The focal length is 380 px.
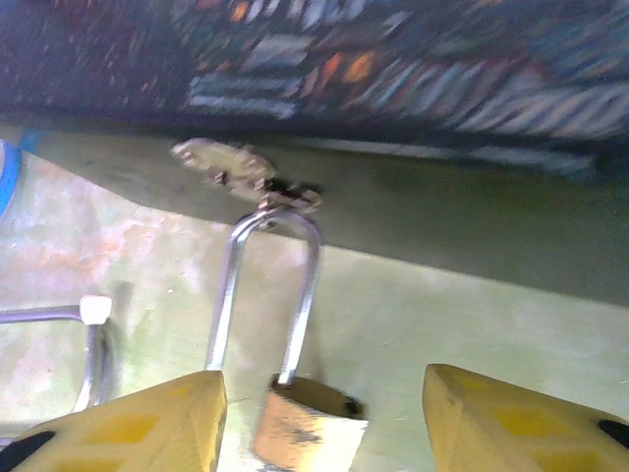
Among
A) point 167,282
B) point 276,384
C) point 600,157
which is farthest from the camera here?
point 167,282

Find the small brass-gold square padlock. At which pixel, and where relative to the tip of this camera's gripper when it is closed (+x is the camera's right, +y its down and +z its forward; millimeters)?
[310,425], offset (-4, 18, 17)

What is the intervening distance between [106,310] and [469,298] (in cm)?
14.7

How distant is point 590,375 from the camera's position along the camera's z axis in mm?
107

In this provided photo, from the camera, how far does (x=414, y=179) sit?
6.2 cm

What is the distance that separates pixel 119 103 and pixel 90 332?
122mm

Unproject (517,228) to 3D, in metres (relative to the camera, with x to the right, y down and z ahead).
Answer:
(0.037, -0.002, 0.071)

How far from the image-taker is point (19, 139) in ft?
0.37

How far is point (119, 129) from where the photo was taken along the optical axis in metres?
0.08

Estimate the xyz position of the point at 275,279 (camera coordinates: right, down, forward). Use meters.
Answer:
(-0.016, 0.017, 0.152)

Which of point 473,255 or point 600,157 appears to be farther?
point 473,255

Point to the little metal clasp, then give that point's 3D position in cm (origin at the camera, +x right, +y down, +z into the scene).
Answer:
(246,172), at (-1.4, -1.3, 7.7)

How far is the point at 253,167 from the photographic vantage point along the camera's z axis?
2.88 inches

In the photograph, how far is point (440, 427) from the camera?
3.20 inches

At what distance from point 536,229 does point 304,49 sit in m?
0.05

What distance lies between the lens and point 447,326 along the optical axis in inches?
4.89

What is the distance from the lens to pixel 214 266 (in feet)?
0.54

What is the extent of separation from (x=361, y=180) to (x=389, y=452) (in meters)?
0.09

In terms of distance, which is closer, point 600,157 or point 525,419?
point 600,157
